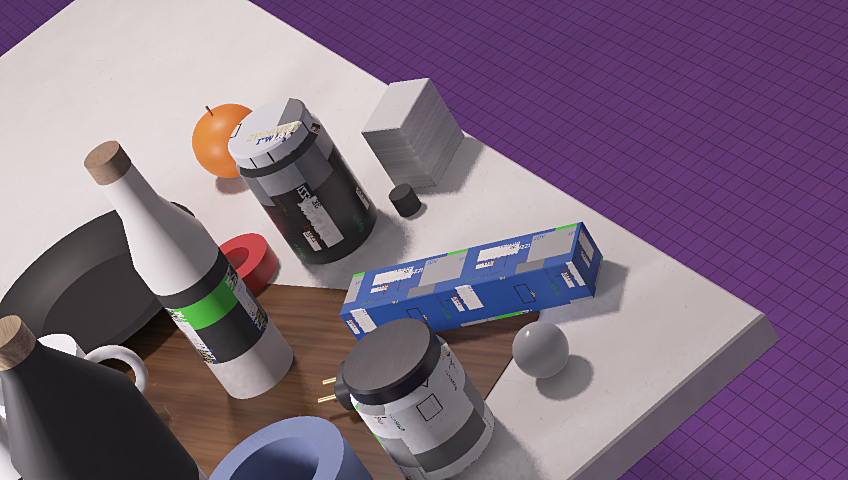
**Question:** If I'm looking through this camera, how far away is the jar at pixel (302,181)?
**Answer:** Maybe 1.70 m.

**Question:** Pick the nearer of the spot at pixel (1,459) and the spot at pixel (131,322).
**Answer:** The spot at pixel (1,459) sits closer.

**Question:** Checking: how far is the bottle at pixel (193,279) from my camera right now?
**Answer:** Around 1.60 m.

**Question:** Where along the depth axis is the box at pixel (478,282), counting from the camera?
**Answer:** I'd estimate 1.57 m.

